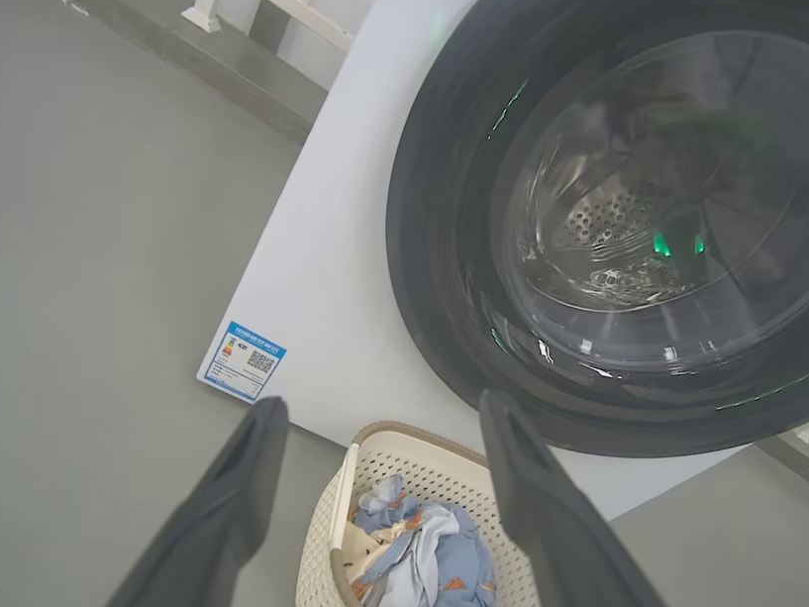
Is a rightward sweep from the image centre the one that risks meeting the blue label sticker at pixel <246, 356>?
Answer:
no
In a depth map where nearer surfaces are rendered brighter, which of the white railing at pixel <294, 2> or the blue label sticker at pixel <246, 356> would appear darker?
Answer:
the white railing
